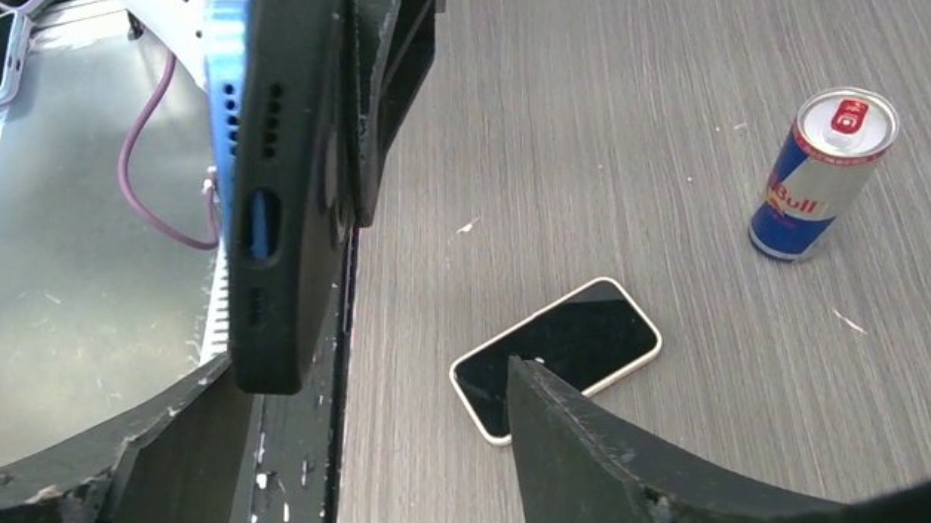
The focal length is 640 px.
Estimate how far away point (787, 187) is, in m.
0.412
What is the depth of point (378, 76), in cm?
18.5
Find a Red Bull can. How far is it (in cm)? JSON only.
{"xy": [842, 132], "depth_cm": 37.4}
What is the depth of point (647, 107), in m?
0.573
